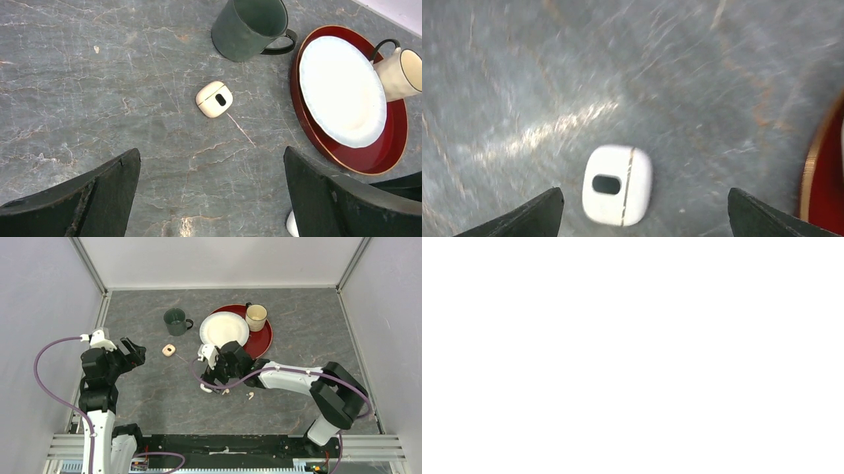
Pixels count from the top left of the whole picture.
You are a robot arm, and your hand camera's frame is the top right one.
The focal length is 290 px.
- estimated depth of the white rounded plastic charging case at [618, 195]: 187 millimetres.
- the grey marbled bench at [710, 65] depth estimate: 217 millimetres.
- Distance (the grey marbled bench at [710, 65], the white rounded plastic charging case at [618, 195]): 117 millimetres.
